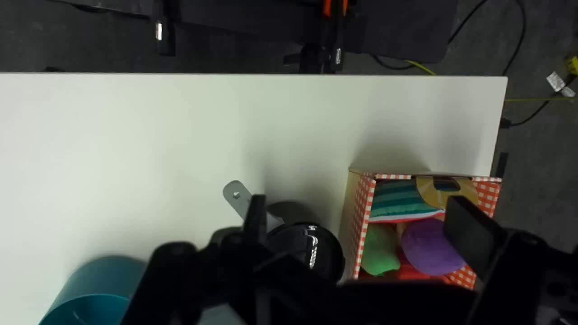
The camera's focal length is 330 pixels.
In this image, is point <485, 44> over 0.81 m away from the camera? Write 1 for yes and 0 for no. -> 1
If you measured from the camera, would point <498, 46> or point <422, 93> be closer? -> It's point <422, 93>.
Determine the distance from point <314, 178> to point <287, 113>. No need to be exact. -> It comes to 0.10 m.
What's the z-distance of point <287, 113> from the camera? No need to be exact. -> About 0.42 m.
Distance of point <314, 178> from the lens? No need to be exact. -> Maybe 0.46 m.
How far is point <485, 44> to point <498, 46>? No need to be exact. -> approx 0.07 m
